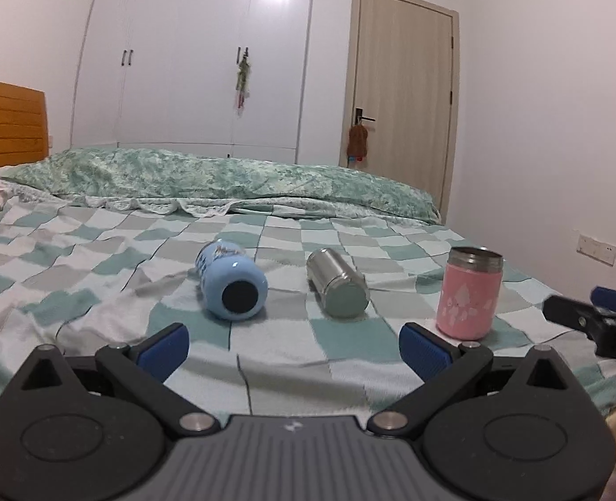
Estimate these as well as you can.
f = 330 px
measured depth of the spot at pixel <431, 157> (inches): 92.2
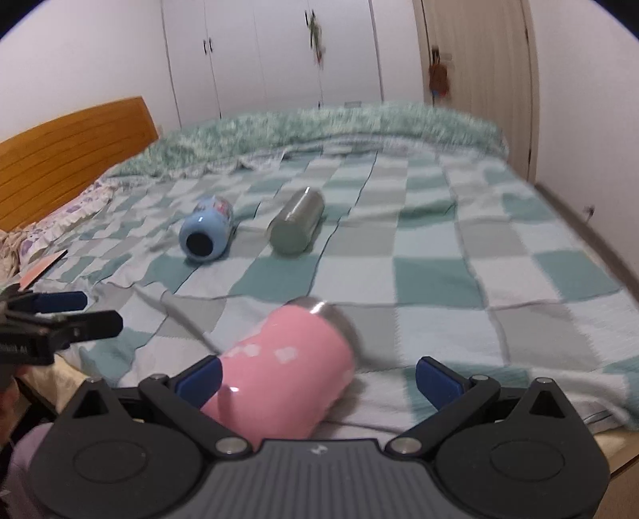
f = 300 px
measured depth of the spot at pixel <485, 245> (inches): 14.8
